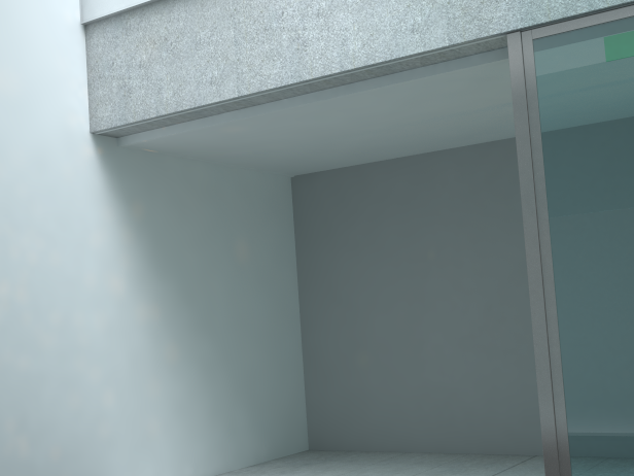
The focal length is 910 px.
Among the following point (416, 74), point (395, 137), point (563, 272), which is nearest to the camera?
point (563, 272)

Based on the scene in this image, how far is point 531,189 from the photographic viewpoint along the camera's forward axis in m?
3.73

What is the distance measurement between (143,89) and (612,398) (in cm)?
284

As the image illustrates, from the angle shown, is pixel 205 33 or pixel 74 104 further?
pixel 74 104

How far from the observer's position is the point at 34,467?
14.8 feet

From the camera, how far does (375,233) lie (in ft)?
20.9

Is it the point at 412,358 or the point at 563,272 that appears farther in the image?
the point at 412,358

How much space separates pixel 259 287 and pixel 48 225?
1.88m

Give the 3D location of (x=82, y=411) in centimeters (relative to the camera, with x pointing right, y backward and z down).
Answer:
(-125, -482, 92)

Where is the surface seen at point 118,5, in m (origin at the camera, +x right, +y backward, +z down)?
(-1.08, -4.96, -1.27)

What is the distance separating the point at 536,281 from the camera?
3699mm

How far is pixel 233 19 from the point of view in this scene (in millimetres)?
4567

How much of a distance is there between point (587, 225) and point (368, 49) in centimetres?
126

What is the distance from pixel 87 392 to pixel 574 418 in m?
2.57

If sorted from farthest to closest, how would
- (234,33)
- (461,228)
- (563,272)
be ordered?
(461,228), (234,33), (563,272)

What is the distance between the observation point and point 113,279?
5.11 meters

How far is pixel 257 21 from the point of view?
14.7 feet

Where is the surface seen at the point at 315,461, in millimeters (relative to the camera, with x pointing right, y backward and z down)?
(-11, -6029, 1476)

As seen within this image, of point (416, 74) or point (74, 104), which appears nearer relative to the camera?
point (416, 74)

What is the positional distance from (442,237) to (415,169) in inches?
20.0

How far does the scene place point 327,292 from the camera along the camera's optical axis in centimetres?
656

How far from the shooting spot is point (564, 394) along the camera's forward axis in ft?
11.9

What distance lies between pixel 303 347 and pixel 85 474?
2.22m
